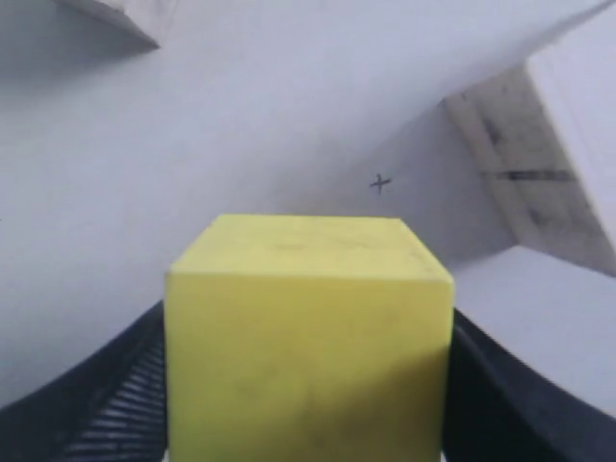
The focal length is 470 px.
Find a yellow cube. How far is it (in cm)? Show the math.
Position in the image: (308, 319)
Edges: (166, 338), (450, 338)
Apparent size = 450 − 166 = 284 px
Physical size ≈ 5.8 cm
Distance from the camera = focal length × physical size ÷ apparent size = 470 × 5.8 ÷ 284 = 9.6 cm
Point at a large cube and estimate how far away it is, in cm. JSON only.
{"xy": [568, 144], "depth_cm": 14.8}
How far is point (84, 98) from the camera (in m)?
0.217
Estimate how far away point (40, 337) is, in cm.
22.8
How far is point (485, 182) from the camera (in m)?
0.227
